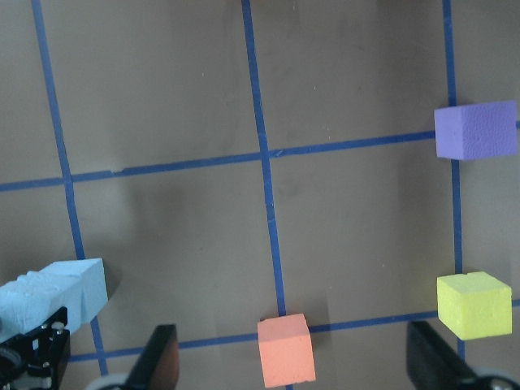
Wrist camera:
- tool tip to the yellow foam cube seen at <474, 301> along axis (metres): 0.269
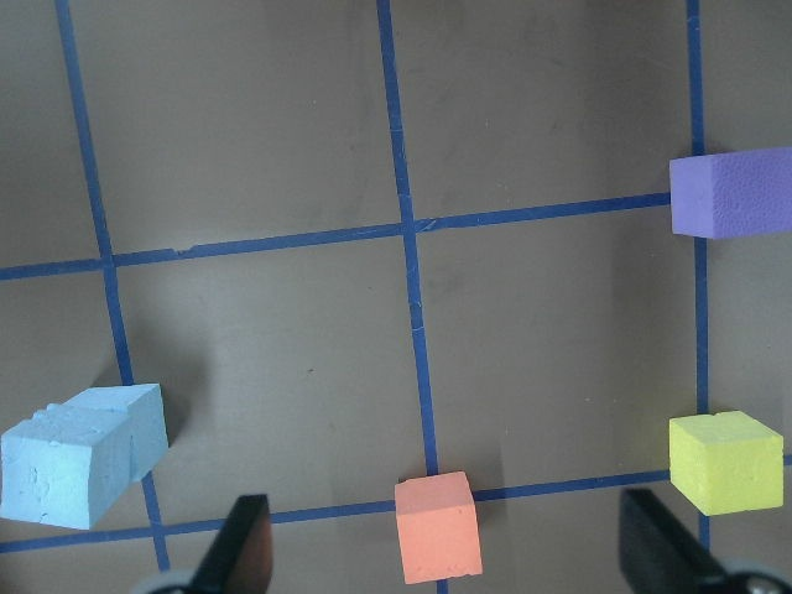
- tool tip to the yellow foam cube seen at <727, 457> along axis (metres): 0.268
